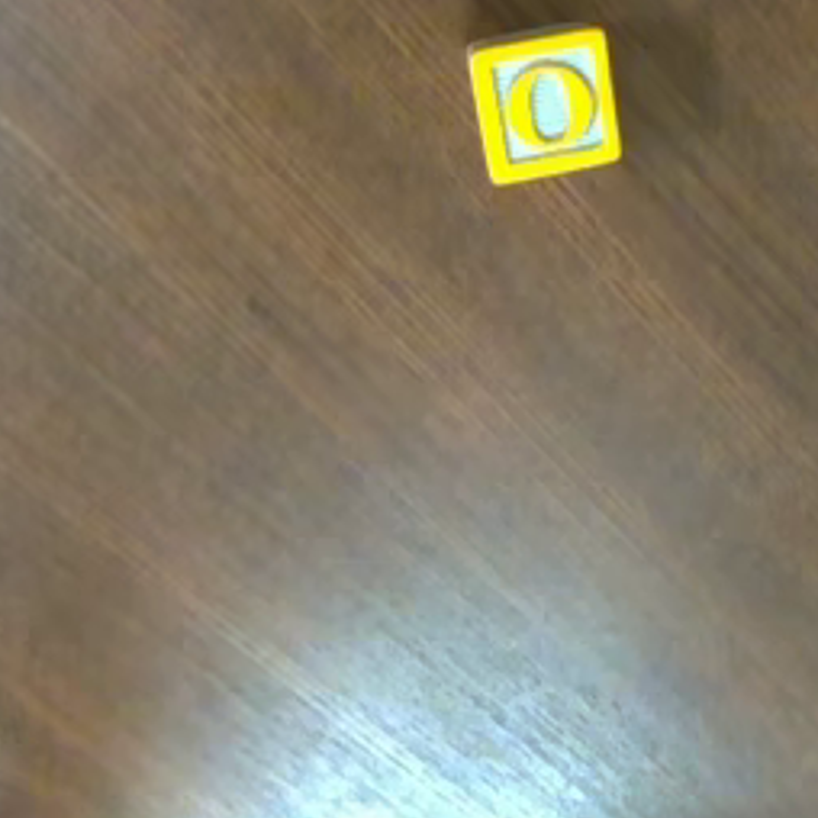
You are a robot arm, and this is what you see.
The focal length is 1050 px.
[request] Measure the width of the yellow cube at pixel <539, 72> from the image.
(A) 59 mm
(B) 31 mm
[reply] (B)
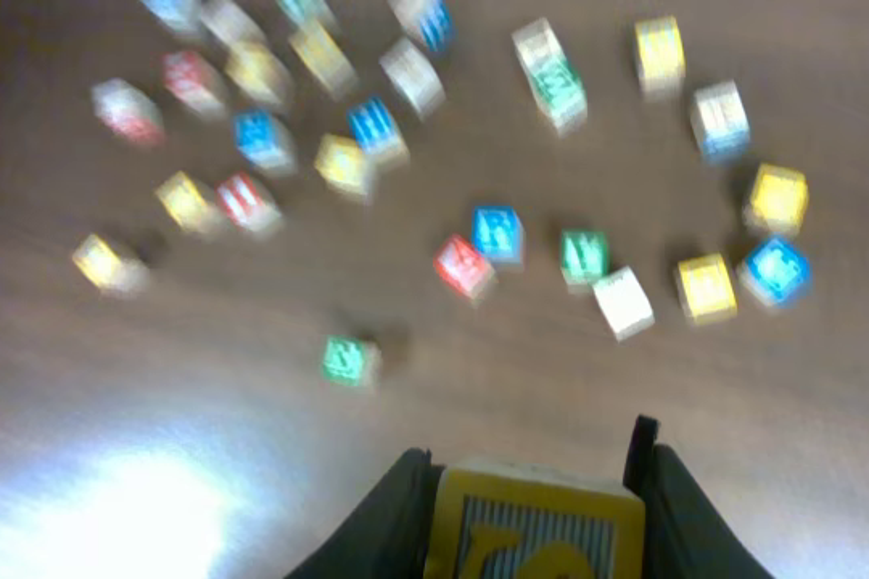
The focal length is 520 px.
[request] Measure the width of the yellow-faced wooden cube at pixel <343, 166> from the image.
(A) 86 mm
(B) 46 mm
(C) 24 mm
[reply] (B)
